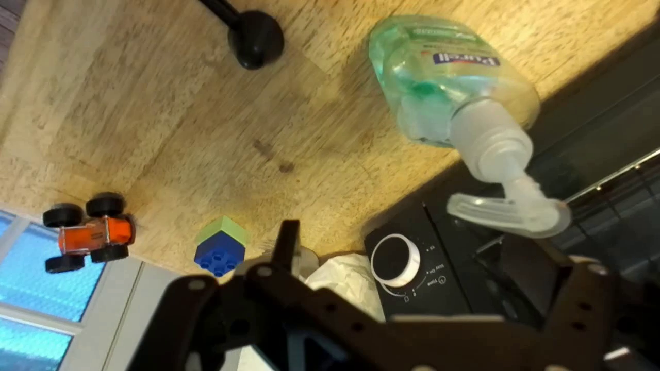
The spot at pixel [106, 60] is 0 cm above the table.
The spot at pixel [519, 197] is 16 cm above the table.
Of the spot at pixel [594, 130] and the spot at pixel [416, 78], the spot at pixel [416, 78] is higher.
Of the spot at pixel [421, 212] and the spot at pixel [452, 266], the spot at pixel [421, 212] is lower.
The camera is 27 cm above the table.
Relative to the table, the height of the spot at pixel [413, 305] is 11 cm.
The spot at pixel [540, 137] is 5 cm above the table.
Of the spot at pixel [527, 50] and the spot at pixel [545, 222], the spot at pixel [545, 222] is higher.
